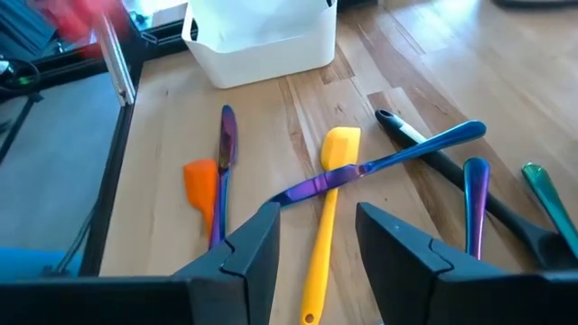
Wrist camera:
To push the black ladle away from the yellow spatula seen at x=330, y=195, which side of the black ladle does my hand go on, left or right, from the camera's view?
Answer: left
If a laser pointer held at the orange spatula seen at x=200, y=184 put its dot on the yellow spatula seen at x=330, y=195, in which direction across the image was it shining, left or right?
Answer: right
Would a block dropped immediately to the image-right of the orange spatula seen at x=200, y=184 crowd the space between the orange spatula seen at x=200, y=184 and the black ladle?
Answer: yes
